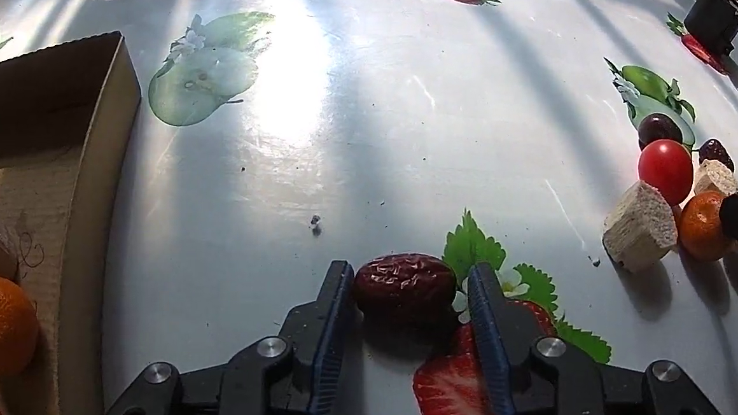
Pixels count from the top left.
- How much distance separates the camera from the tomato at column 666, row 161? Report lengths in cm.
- 15.2 cm
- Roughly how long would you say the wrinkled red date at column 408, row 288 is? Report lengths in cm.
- 3.1 cm
